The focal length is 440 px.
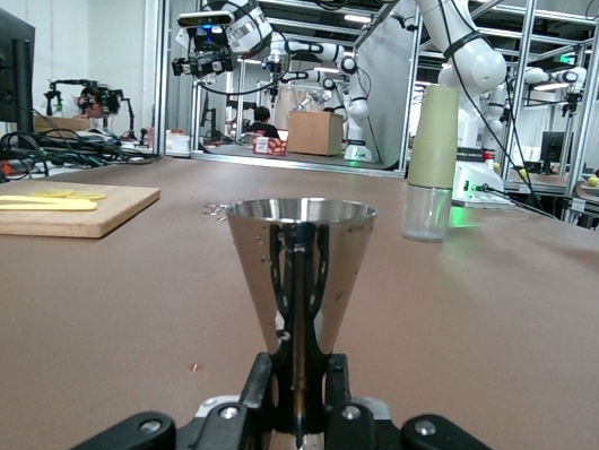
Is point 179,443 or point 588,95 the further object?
point 588,95

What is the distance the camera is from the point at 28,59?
1.271 meters

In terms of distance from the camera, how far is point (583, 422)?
0.764 feet

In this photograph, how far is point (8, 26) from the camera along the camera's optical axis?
4.285ft

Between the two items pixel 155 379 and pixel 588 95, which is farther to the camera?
pixel 588 95

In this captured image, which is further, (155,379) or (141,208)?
(141,208)

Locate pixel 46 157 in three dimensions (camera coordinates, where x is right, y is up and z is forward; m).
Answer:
(-0.683, 0.183, 1.222)

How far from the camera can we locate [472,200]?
110.0 cm

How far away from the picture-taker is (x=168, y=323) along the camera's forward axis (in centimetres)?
32.0

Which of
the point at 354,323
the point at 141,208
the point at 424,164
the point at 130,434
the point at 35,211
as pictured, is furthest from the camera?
the point at 141,208

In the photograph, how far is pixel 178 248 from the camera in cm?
51.4

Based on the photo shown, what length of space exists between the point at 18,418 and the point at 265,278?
6.68 inches

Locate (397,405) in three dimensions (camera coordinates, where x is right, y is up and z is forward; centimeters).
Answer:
(5.4, -9.9, 24.0)

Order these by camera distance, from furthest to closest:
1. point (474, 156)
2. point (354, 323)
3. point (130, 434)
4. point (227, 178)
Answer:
point (227, 178)
point (474, 156)
point (354, 323)
point (130, 434)

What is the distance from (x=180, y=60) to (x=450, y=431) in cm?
96.8

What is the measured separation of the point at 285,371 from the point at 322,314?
2.3 centimetres

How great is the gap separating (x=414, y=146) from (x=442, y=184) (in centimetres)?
7.9

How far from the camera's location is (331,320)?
0.411 feet

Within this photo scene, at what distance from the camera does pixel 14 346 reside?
0.275 meters

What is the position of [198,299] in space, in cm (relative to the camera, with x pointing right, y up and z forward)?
(-8.3, -6.1, 37.2)

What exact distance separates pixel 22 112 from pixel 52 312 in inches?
47.32

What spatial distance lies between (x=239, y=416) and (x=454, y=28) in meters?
1.064

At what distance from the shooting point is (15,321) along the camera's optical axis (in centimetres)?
30.9
